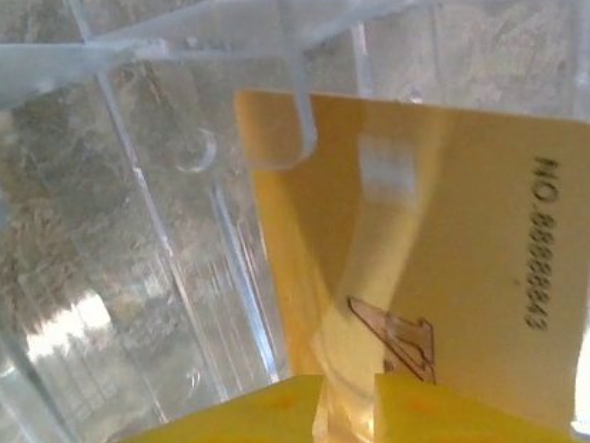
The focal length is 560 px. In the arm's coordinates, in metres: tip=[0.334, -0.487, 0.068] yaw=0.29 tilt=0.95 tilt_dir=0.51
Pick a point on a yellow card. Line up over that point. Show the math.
Yellow card: pixel (449, 267)
Going straight down, the gripper lands at: (178, 325)
Gap right in the image: about 0.000 m
Gap up in the image: about 0.028 m
Image right, in the arm's axes = (cos(yaw), sin(yaw)) = (cos(0.29), sin(0.29)) = (0.958, 0.286)
Image up, in the arm's axes = (-sin(yaw), cos(yaw)) = (-0.286, 0.958)
Move = gap right * image right + gap up * image up = 0.000 * (0.958, 0.286) + 0.028 * (-0.286, 0.958) = (-0.008, 0.027) m
Goal = tip + move = (0.334, -0.487) + (-0.008, 0.027) = (0.326, -0.460) m
Length of the move = sqrt((-0.008)^2 + 0.027^2) = 0.028 m
Already lined up (within 0.02 m)? 0.028 >= 0.02, so no
